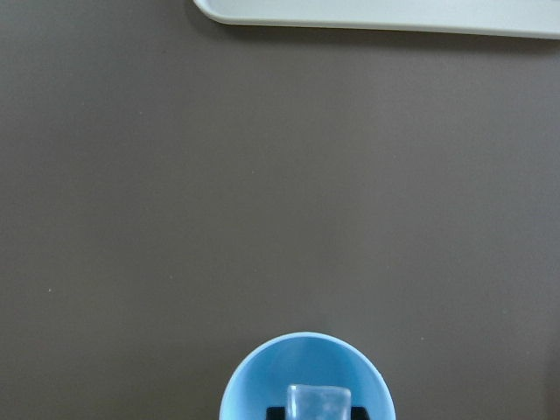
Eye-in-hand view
Q1. How far into the scene is the spot at pixel (x=60, y=148), counting from the camera? Tell me briefly.
A1. 28.9 cm.

Q2. Kindly provide the distance between the spot at pixel (x=363, y=279) and the spot at pixel (x=141, y=41). Tell me briefly.
A2. Somewhere around 23.4 cm.

Q3. How far does the camera sit from the spot at pixel (x=265, y=255)? Tell me briefly.
A3. The depth is 26.9 cm.

